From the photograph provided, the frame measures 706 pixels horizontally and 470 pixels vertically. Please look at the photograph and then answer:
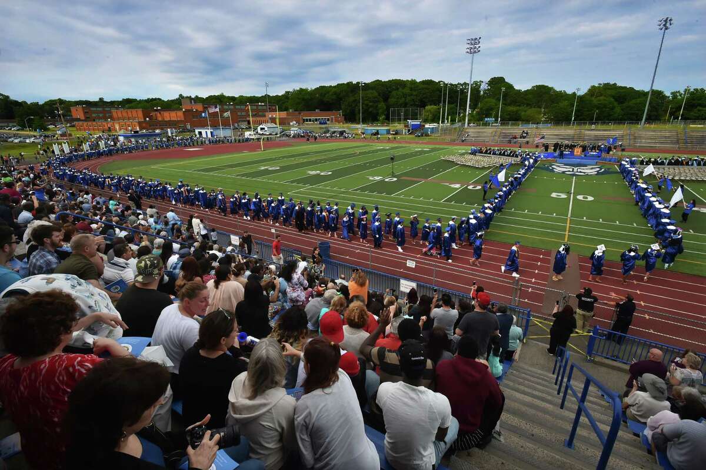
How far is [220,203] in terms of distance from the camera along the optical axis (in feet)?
77.7

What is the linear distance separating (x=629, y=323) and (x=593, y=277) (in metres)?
5.01

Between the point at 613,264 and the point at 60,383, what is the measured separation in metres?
18.4

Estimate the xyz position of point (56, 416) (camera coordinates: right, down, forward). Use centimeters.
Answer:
(-170, 104, 198)

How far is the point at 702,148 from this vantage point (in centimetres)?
4647

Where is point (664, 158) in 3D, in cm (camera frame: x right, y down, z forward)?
(3475, -853, 3838)

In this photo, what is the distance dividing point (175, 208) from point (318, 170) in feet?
55.4

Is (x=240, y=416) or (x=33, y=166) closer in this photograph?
(x=240, y=416)

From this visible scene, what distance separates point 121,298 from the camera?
3992 mm

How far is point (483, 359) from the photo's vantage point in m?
5.46

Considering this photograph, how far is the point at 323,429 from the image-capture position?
2.46 metres

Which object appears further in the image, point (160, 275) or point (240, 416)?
point (160, 275)

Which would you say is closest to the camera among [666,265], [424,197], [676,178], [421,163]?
[666,265]

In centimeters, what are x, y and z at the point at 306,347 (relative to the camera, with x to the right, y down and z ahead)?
(-35, 84, 257)

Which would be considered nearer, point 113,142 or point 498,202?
point 498,202

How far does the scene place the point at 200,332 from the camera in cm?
271

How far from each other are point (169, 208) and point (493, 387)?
26.5m

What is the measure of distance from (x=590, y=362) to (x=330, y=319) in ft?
27.9

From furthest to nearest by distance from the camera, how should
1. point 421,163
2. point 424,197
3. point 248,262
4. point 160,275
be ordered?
point 421,163, point 424,197, point 248,262, point 160,275

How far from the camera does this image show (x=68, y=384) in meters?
2.00

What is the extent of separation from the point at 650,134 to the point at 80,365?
70542 mm

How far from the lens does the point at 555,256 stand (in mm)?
15617

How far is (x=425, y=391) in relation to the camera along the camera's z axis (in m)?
2.87
